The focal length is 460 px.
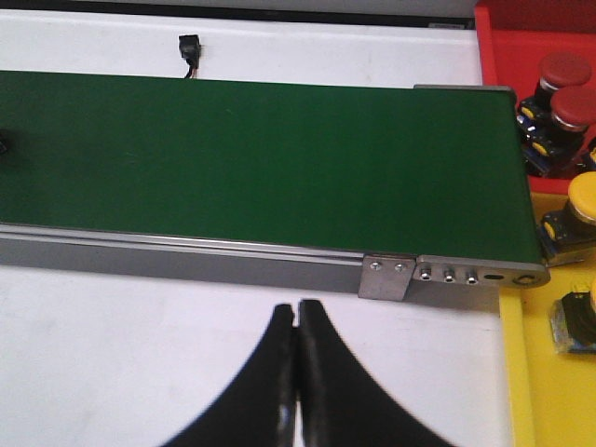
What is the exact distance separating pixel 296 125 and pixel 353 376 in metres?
0.29

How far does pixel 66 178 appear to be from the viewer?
1.102 feet

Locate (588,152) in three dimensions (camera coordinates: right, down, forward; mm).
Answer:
(242, -50, 382)

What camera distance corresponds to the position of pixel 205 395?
0.32m

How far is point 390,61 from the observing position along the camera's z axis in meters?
0.48

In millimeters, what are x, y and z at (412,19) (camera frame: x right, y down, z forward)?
(130, -215, 512)

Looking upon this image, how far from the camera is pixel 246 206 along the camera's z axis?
31.6 centimetres

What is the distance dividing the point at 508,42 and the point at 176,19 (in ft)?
1.21

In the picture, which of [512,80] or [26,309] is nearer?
[26,309]

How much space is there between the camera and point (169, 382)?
325mm

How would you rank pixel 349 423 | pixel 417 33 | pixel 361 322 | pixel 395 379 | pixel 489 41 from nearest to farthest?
pixel 349 423, pixel 395 379, pixel 361 322, pixel 489 41, pixel 417 33

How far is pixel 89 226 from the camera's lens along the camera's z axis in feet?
1.03

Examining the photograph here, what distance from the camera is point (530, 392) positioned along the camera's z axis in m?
0.28

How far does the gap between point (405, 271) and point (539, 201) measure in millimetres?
135

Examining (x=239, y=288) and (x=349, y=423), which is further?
(x=239, y=288)

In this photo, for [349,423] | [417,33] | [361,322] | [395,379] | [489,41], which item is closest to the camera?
[349,423]

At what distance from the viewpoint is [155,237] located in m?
0.31

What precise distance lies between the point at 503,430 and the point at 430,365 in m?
0.06

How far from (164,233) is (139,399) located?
118 mm

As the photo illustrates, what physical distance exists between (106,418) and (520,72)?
47.5 cm

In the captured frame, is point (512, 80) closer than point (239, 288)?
No

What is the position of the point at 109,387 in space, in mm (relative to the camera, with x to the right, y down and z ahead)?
(-130, 123, 325)

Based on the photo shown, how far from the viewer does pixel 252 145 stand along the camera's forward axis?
34.4cm
